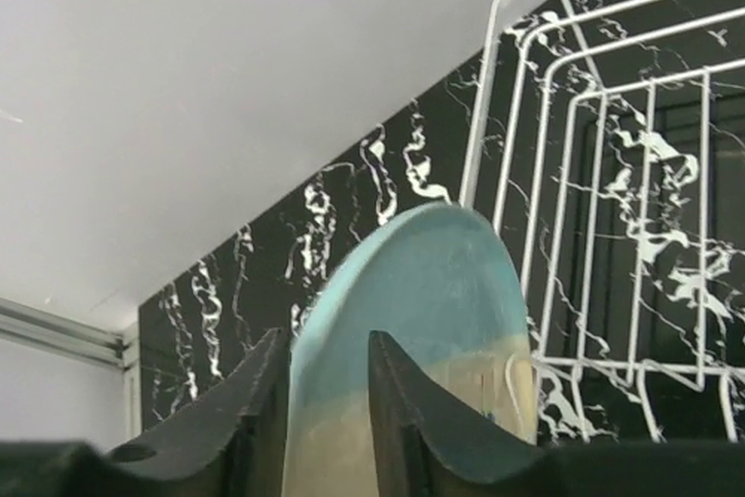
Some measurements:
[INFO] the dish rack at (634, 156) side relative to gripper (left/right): Right.
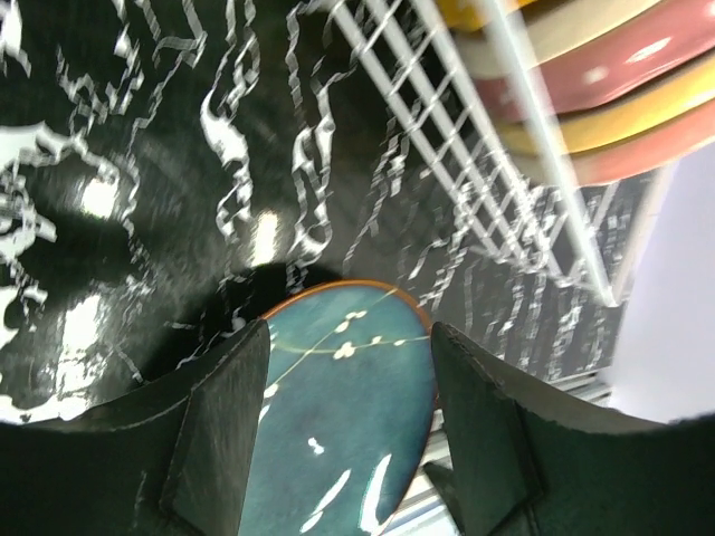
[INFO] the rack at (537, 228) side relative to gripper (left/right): Right.
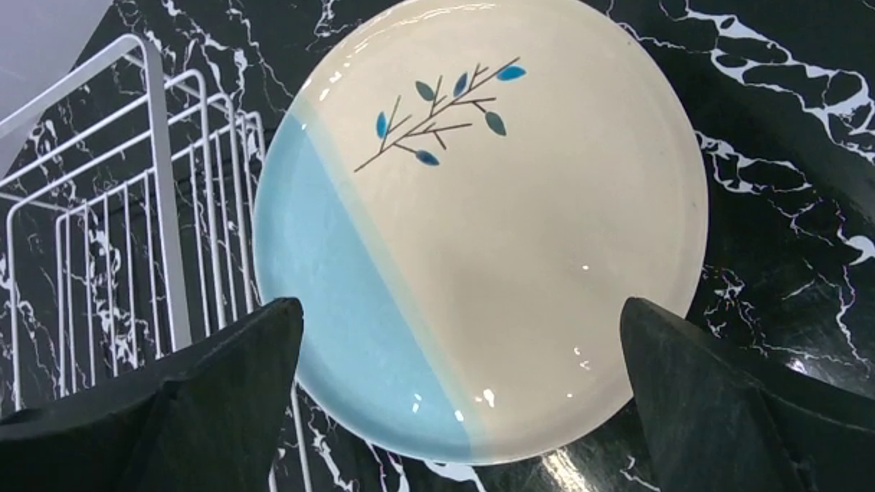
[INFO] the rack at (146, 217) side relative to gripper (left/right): Left.
